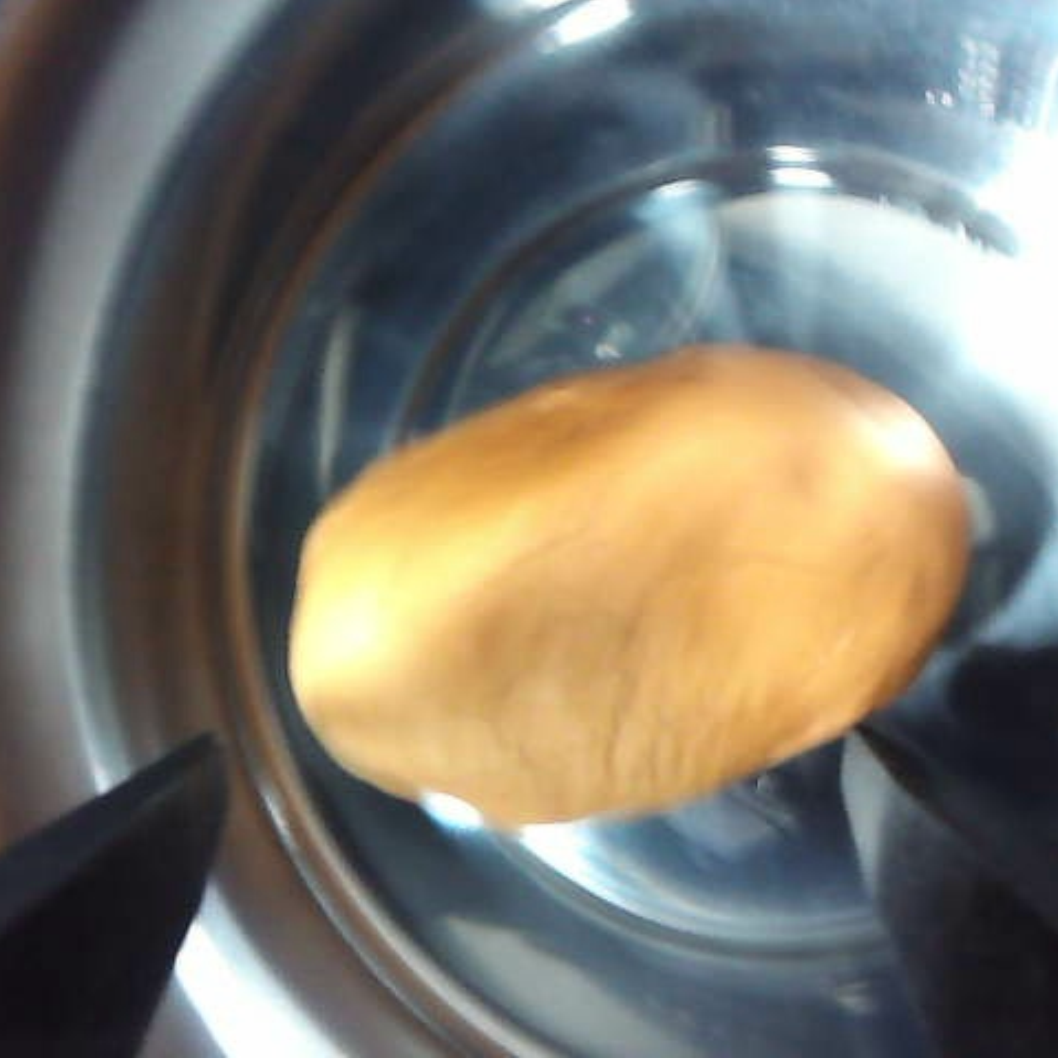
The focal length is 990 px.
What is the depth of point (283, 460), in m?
0.182
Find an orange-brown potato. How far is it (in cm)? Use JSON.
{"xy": [641, 584], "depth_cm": 11.0}
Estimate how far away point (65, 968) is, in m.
0.088
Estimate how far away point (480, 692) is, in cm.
11.8
